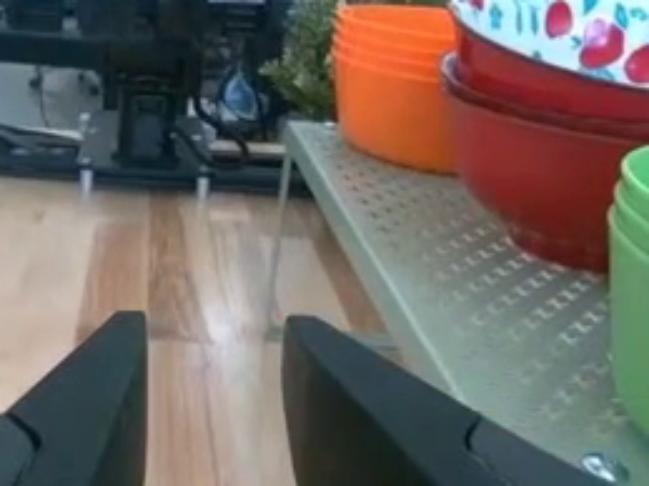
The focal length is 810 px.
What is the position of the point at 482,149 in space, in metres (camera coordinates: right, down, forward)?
(0.051, -0.032, 0.295)

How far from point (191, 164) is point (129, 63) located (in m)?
0.109

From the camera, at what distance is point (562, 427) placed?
0.700ft

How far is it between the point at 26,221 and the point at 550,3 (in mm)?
401

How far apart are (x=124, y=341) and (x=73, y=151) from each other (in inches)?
26.70

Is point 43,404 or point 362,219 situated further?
point 362,219

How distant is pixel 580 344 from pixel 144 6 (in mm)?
402

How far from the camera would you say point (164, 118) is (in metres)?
0.741

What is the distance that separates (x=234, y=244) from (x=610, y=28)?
1.087ft

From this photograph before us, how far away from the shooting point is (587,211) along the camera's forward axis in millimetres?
288

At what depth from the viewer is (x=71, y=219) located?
0.612m

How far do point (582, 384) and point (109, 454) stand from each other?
0.621 ft

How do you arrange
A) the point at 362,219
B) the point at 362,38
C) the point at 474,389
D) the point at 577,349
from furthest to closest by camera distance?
the point at 362,38 → the point at 362,219 → the point at 577,349 → the point at 474,389

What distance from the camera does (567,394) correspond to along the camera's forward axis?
22.8cm

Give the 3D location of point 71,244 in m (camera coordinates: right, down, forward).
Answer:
(-0.183, 0.001, 0.572)

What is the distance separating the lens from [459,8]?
0.311m

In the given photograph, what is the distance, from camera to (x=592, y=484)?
2.78 inches

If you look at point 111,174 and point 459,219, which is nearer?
point 459,219

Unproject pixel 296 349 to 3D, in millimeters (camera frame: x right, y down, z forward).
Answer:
(-4, 13, 99)

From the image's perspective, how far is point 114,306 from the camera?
49.5 centimetres

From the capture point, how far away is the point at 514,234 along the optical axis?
0.318 m

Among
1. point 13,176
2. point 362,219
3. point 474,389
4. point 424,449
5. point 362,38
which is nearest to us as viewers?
point 424,449

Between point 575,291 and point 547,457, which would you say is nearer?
point 547,457
